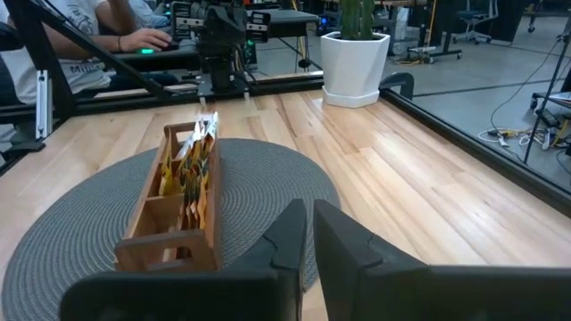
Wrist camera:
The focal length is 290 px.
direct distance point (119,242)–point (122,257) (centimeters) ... 1.1
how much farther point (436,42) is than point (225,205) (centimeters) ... 436.3
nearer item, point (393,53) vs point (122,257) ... point (122,257)
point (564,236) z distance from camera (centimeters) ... 29.4
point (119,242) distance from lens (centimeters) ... 22.5
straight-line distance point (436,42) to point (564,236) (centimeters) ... 538.5
